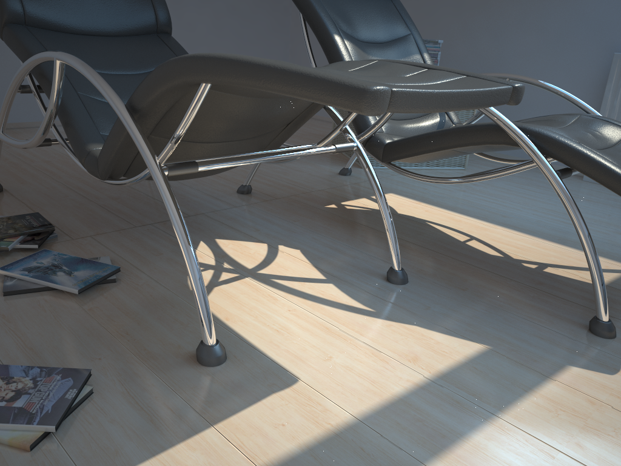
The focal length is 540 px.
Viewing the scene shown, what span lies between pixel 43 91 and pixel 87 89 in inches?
9.7

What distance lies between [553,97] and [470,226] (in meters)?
1.78

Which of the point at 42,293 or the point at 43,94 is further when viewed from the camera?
the point at 43,94

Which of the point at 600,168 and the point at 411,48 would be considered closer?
the point at 600,168

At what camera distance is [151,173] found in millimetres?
1336

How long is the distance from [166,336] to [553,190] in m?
2.64

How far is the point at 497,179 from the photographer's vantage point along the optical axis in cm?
338

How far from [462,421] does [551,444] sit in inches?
7.2

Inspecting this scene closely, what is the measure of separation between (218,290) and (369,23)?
4.91 feet

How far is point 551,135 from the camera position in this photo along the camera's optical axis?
164cm

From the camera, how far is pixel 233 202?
101 inches

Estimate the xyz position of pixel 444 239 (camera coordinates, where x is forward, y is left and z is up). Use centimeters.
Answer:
(227, -57, -3)

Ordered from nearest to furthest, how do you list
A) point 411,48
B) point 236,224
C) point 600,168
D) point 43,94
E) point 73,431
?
point 73,431 < point 600,168 < point 236,224 < point 411,48 < point 43,94

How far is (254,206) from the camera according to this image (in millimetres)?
2516

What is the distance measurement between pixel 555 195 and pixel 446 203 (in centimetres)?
78

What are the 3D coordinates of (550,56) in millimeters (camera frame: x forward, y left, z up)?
(3642, -1624, 1197)

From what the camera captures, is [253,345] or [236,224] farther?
[236,224]

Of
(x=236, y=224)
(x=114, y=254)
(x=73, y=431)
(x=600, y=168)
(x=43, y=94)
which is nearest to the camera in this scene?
(x=73, y=431)

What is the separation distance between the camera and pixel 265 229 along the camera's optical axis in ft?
7.34

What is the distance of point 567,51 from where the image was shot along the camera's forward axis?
3556 millimetres

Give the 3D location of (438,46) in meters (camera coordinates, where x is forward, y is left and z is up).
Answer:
(3.41, -0.81, 1.18)

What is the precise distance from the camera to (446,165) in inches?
140

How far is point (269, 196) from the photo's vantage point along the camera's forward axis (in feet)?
8.80
